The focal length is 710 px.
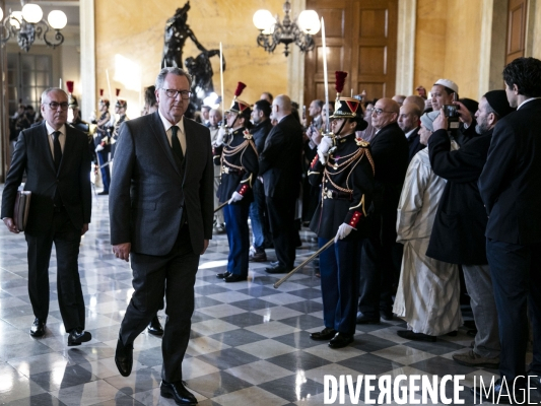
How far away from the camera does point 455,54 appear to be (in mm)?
13478

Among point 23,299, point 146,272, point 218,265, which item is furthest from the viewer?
point 218,265

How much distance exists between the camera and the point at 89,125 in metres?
13.5

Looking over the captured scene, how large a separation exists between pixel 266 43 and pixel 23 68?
14.3 metres

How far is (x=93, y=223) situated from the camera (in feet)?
34.6

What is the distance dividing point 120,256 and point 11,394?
103 cm

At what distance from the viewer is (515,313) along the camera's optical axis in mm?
3900

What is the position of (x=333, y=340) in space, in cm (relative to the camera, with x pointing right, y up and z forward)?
(43, -95, 490)

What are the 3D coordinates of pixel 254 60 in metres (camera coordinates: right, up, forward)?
(-0.35, 3.10, 15.45)

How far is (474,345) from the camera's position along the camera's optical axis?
464 cm

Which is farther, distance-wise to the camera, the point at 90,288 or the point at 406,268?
the point at 90,288

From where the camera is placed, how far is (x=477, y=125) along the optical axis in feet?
15.0

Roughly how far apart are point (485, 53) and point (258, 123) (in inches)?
190

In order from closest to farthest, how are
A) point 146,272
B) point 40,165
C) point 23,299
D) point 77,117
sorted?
1. point 146,272
2. point 40,165
3. point 23,299
4. point 77,117

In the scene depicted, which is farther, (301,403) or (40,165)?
(40,165)

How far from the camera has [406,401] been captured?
3973 millimetres

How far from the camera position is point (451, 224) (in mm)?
4671

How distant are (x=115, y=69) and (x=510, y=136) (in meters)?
12.8

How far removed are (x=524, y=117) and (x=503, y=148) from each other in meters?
0.20

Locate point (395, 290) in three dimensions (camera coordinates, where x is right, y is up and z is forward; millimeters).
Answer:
(1137, -800, 6457)

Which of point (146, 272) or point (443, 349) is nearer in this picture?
point (146, 272)

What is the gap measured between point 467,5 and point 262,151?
22.3 ft

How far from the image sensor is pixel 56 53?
80.4ft
